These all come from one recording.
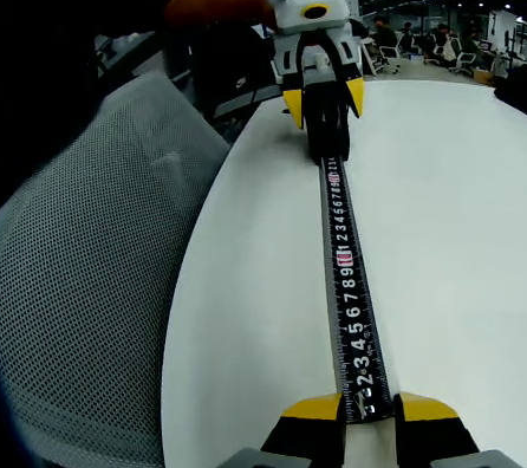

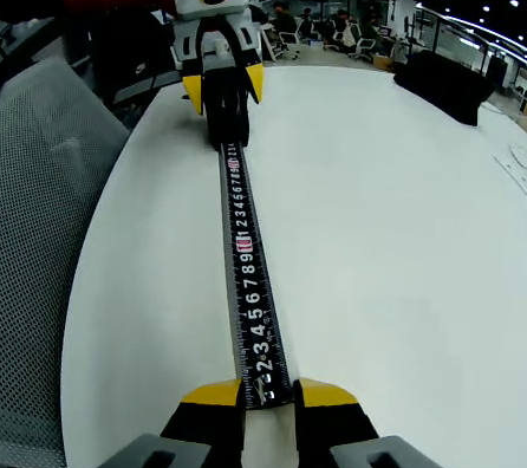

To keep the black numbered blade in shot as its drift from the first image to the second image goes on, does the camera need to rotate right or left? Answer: Left.
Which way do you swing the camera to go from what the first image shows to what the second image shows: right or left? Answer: Right.
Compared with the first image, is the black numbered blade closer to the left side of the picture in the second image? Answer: Yes.
